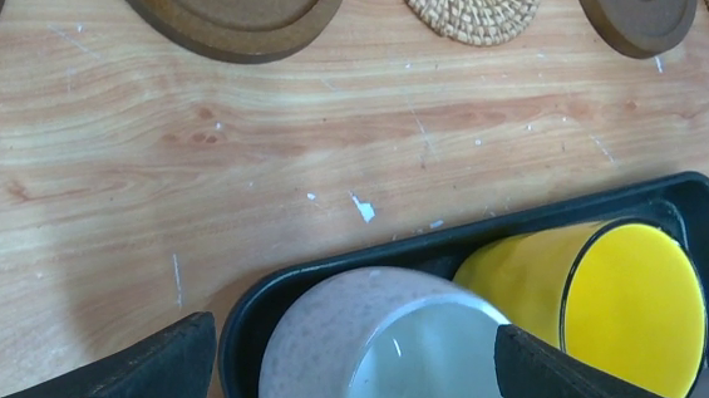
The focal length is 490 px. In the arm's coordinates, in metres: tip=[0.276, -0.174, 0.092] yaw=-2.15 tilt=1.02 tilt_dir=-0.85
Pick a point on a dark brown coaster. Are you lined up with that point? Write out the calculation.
Dark brown coaster: at (242, 14)
Spot straight below the gripper: (352, 331)
Error right in the image ≈ -0.028 m
Error up in the image ≈ 0.132 m
Image right, in the arm's axes = (cos(yaw), sin(yaw)) = (cos(-2.15), sin(-2.15)) = (-0.547, -0.837)
Image up, in the arm's axes = (-sin(yaw), cos(yaw)) = (0.837, -0.547)
Move = error right × image right + error up × image up = -0.028 × (-0.547, -0.837) + 0.132 × (0.837, -0.547) = (0.126, -0.049) m
Goal = tip + move = (0.276, -0.174) + (0.126, -0.049) = (0.402, -0.223) m
Length of the move = √(0.126² + (-0.049)²) = 0.135 m
Lined up (within 0.02 m)? 0.135 ≥ 0.02, so no
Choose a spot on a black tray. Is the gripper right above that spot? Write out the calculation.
Black tray: at (687, 204)
Spot straight below the gripper: (352, 331)
Error right in the image ≈ 0.277 m
Error up in the image ≈ 0.086 m
Image right, in the arm's axes = (cos(yaw), sin(yaw)) = (cos(-2.15), sin(-2.15)) = (-0.547, -0.837)
Image up, in the arm's axes = (-sin(yaw), cos(yaw)) = (0.837, -0.547)
Move = error right × image right + error up × image up = 0.277 × (-0.547, -0.837) + 0.086 × (0.837, -0.547) = (-0.080, -0.279) m
Goal = tip + move = (0.276, -0.174) + (-0.080, -0.279) = (0.196, -0.453) m
Length of the move = √((-0.080)² + (-0.279)²) = 0.290 m
Lined up (within 0.02 m)? 0.290 ≥ 0.02, so no
